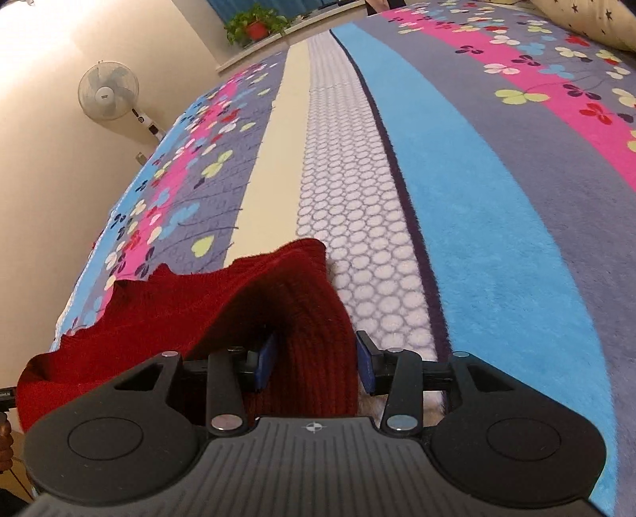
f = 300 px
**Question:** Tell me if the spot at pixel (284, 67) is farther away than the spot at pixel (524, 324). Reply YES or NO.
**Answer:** YES

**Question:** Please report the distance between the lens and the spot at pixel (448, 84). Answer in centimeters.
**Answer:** 36.4 cm

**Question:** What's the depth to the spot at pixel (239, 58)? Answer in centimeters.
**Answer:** 157.3 cm

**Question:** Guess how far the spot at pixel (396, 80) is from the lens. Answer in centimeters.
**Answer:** 43.5 cm

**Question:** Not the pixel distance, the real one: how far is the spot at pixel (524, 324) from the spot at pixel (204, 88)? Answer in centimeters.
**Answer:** 217.8 cm

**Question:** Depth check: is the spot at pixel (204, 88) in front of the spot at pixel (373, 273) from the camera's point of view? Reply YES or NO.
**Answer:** NO

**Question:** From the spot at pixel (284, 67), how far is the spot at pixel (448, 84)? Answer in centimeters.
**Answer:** 71.0 cm

